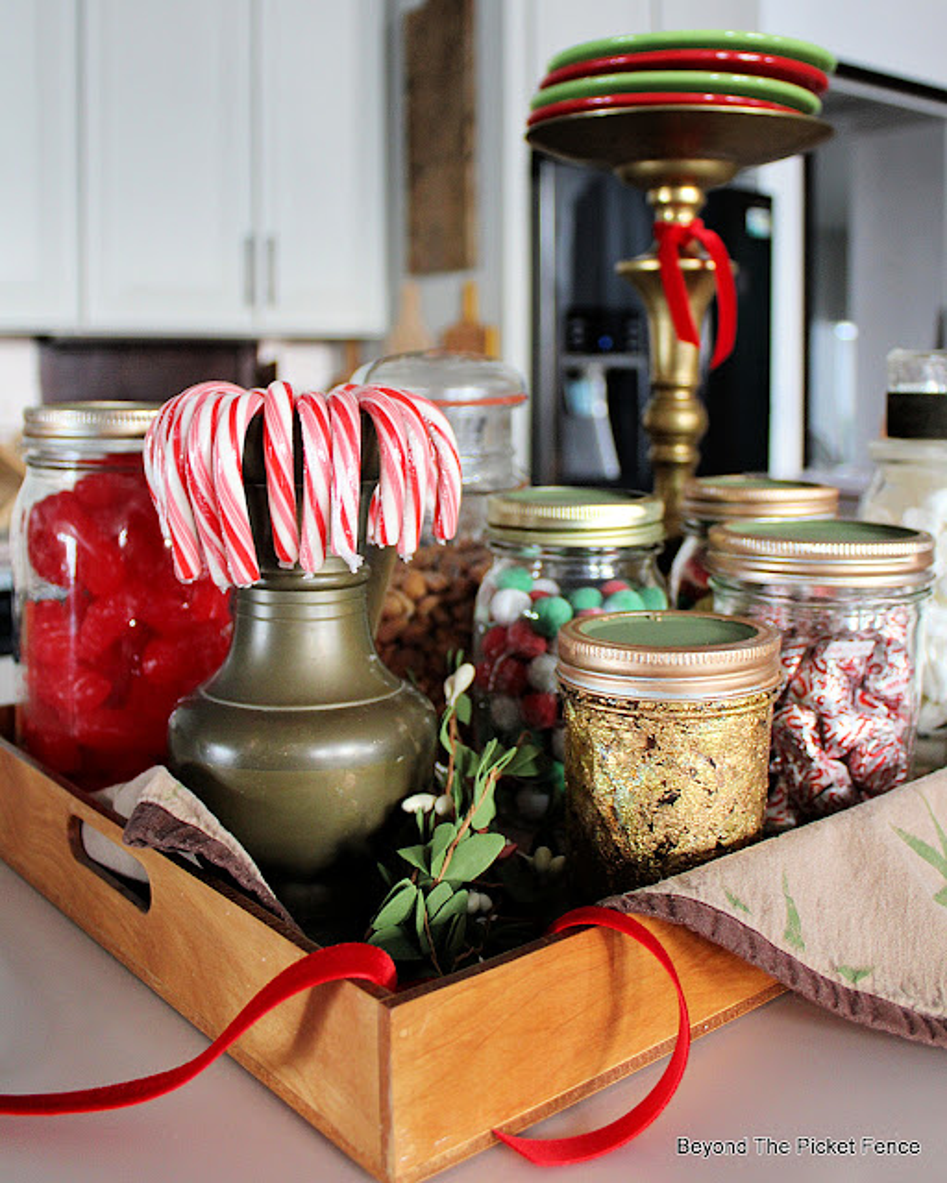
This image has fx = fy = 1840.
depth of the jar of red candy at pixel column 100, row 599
approx. 814 millimeters
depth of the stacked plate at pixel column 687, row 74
approx. 896 millimeters
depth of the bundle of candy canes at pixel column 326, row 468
approx. 684 millimeters
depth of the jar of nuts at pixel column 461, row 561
approx. 909 millimeters
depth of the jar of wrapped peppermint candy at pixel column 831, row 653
approx. 770 millimeters
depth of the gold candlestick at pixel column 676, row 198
approx. 960 millimeters
